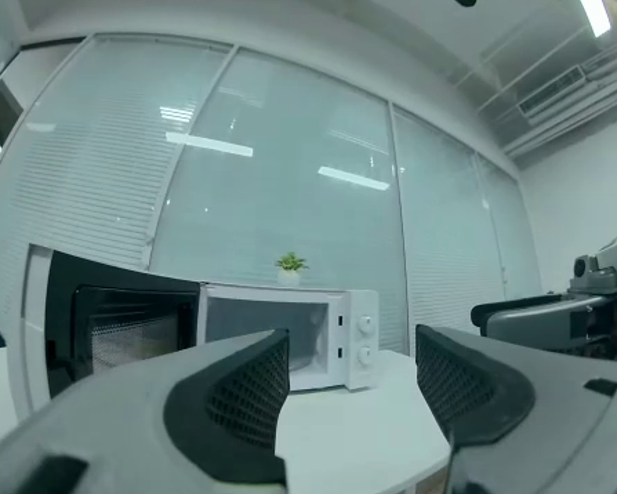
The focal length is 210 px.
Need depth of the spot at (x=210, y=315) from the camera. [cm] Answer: 64.1
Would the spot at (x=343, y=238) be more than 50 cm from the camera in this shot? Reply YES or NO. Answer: YES
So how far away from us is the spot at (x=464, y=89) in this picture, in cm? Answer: 167.3
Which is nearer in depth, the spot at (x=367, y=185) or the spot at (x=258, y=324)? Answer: spot at (x=258, y=324)
